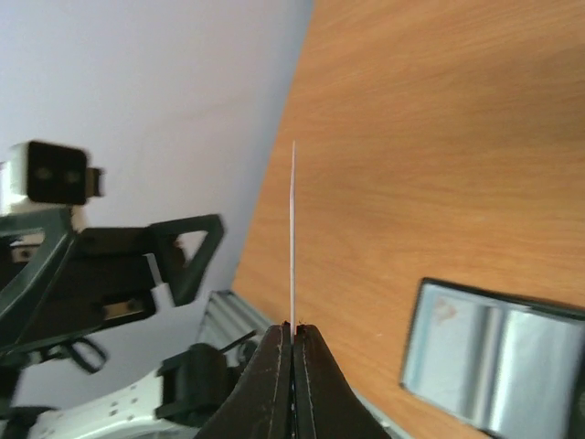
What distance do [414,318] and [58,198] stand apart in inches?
11.94

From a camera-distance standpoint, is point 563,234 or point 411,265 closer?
point 563,234

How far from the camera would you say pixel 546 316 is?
24.4 centimetres

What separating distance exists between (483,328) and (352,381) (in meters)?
0.17

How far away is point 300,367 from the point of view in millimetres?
73

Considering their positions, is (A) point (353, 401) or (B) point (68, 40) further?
(B) point (68, 40)

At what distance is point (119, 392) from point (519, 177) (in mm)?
487

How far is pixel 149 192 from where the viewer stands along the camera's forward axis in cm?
66.7

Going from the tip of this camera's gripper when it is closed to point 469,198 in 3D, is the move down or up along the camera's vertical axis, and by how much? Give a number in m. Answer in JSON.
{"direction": "up", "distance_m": 0.051}

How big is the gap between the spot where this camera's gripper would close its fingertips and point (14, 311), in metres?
0.14

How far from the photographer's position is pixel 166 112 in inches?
26.14

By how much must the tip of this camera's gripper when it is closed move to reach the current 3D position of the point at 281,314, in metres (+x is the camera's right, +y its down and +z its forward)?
(-0.012, 0.109, 0.434)

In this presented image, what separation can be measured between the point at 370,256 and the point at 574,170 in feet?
0.67

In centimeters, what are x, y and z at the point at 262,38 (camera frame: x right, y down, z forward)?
(-5.6, -36.8, 74.0)

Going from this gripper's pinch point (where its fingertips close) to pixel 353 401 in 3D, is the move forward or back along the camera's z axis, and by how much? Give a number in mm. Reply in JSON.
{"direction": "back", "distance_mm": 37}

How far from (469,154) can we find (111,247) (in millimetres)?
316

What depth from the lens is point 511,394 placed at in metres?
0.25

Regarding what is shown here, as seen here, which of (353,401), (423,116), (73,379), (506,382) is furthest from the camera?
(73,379)

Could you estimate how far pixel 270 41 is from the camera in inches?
29.49

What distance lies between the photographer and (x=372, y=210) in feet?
1.40

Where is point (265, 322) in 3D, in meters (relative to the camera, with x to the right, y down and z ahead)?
(-0.038, 0.164, 0.560)

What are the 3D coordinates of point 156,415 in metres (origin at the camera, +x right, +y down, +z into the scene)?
(-0.147, 0.220, 0.393)

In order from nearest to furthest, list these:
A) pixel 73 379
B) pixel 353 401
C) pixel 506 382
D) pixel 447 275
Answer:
pixel 353 401 < pixel 506 382 < pixel 447 275 < pixel 73 379

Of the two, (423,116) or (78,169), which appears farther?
(423,116)

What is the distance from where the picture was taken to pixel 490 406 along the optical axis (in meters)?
0.26

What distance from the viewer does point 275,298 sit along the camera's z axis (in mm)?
555

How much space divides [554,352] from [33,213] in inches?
12.35
